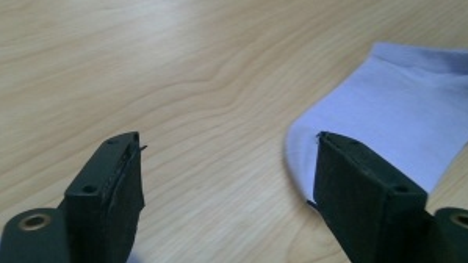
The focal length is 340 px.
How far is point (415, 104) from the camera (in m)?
0.23
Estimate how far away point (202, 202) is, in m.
0.18
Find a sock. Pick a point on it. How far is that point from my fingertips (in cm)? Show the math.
Where the fingertips would meet: pixel (223, 160), depth ≈ 11.4 cm
Sock: pixel (414, 104), depth ≈ 22.7 cm
Ahead = object depth − fingertip depth = 22.7 − 11.4 = 11.3 cm
Right of the fingertips ≈ 13.8 cm
Down from the fingertips ≈ -3.0 cm
Total distance = √(ahead² + right² + down²) = √(11.3² + 13.8² + (-3.0)²) = 18.1 cm
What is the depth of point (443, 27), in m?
0.28
